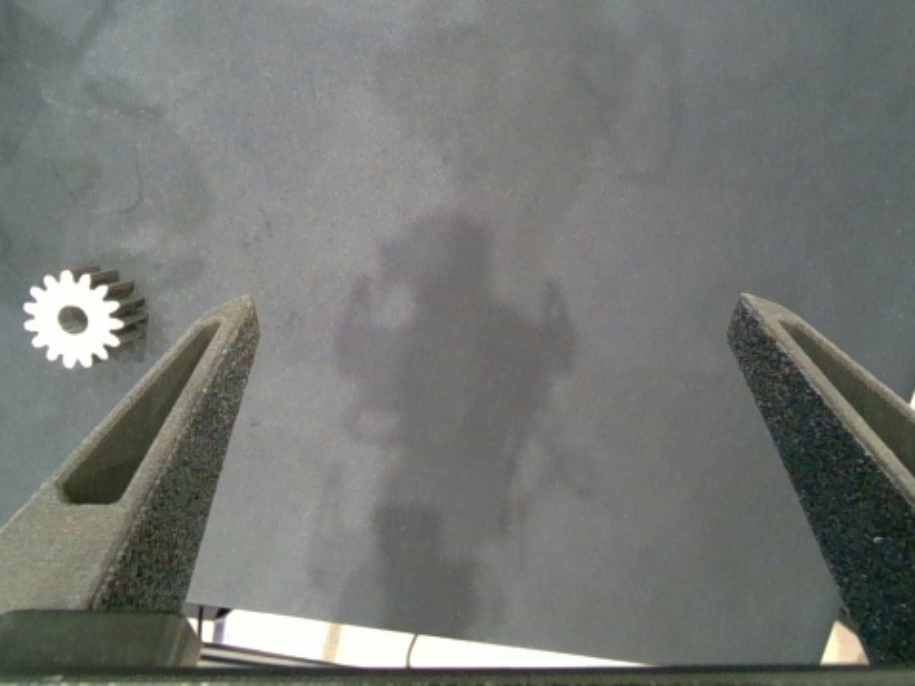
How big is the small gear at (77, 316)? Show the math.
Physical span ≈ 5.6 cm
Edges: (34, 345), (129, 282)
Span in pixels = √((129 − 34)² + (345 − 282)²) = 114 px
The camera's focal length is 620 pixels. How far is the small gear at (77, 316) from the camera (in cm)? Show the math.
Distance from the camera = focal length × physical span ÷ span in pixels = 620 × 5.6 ÷ 114 = 30.5 cm
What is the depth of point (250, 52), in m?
0.320
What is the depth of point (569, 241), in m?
0.342
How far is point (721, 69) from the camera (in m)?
0.325
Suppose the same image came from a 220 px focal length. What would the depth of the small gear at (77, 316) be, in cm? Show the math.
Distance from the camera = focal length × physical span ÷ span in pixels = 220 × 5.6 ÷ 114 = 10.8 cm
